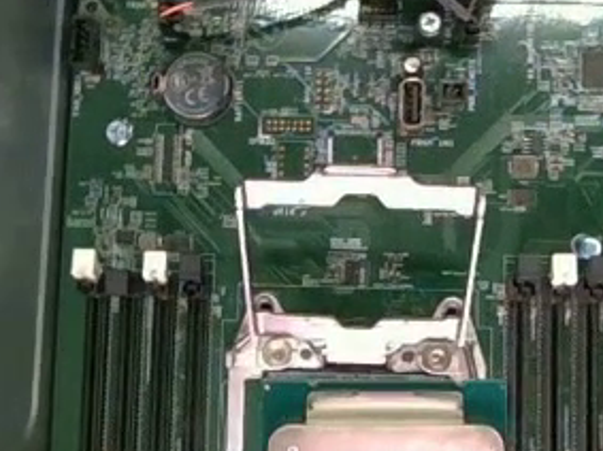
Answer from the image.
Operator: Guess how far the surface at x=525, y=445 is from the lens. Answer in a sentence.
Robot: The camera is separated from the surface at x=525, y=445 by 246 mm.
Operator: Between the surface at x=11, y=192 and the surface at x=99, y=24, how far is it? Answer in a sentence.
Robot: Measured point to point, the surface at x=99, y=24 and the surface at x=11, y=192 are 64 mm apart.
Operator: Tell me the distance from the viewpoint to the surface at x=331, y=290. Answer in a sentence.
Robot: The distance between the lens and the surface at x=331, y=290 is 255 mm.
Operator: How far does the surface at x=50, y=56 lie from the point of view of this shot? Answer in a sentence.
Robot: In this image, the depth of the surface at x=50, y=56 is roughly 253 mm.
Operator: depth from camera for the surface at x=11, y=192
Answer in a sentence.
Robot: The surface at x=11, y=192 lies at roughly 233 mm from the camera.
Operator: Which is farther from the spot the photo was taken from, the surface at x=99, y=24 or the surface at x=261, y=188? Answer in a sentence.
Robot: When the surface at x=99, y=24 and the surface at x=261, y=188 are compared by camera distance, the farther is the surface at x=99, y=24.
